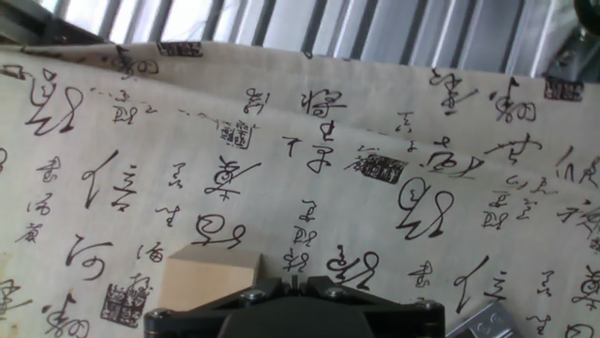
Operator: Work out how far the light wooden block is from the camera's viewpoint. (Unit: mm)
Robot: 277 millimeters
